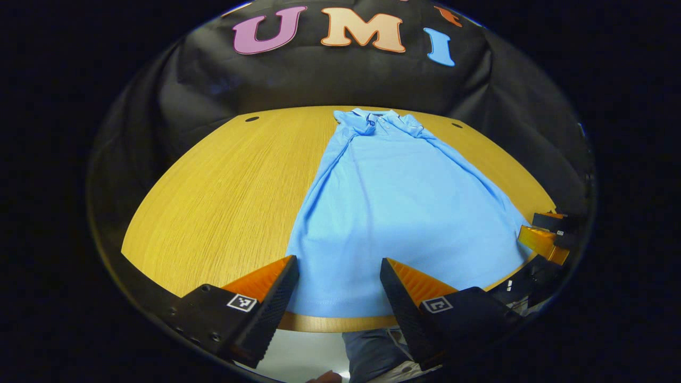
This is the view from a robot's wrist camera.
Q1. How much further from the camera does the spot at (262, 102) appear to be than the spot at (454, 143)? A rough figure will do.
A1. 17 cm

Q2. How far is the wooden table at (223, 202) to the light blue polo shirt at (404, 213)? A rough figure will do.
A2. 25 cm

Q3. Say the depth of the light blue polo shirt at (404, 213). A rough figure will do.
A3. 19 cm

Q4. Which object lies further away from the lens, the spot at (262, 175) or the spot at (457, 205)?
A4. the spot at (262, 175)

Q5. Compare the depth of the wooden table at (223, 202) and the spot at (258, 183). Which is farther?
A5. the spot at (258, 183)

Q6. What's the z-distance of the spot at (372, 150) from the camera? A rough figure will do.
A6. 30 cm

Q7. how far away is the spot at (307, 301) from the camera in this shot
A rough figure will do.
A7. 12 cm

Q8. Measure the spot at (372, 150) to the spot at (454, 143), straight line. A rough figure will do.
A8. 28 cm

